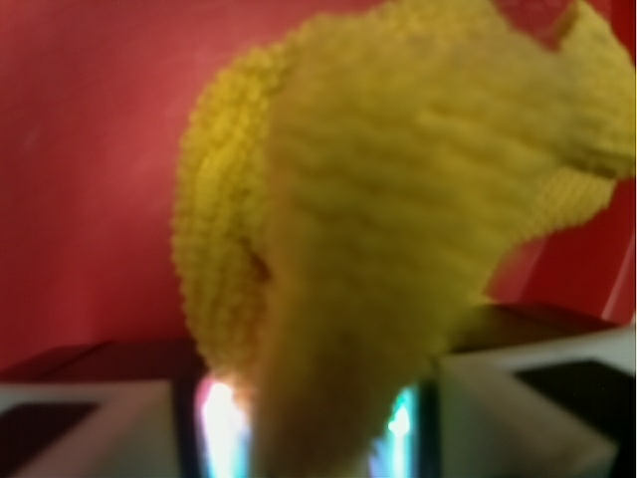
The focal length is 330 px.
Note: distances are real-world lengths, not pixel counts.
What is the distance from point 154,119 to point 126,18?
21 mm

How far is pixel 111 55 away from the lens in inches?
2.46

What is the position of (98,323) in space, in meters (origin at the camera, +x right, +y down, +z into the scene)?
(-0.045, 0.017, 0.070)

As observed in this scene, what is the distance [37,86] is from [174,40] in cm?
2.9

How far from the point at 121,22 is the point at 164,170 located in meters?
0.031

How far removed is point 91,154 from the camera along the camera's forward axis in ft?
0.213

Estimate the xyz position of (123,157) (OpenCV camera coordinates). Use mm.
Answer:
(-37, -18, 66)

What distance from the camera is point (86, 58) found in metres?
0.062

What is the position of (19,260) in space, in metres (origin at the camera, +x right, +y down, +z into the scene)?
(-0.060, 0.004, 0.065)

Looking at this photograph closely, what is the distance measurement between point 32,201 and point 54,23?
3.7 centimetres

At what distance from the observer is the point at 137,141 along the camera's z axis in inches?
2.60

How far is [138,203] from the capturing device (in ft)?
0.222

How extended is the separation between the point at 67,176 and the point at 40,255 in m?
0.018

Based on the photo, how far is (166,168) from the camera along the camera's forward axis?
0.222 ft

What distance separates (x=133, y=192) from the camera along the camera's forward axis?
0.221 ft

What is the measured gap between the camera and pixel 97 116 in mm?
64

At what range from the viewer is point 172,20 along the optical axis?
2.50 inches
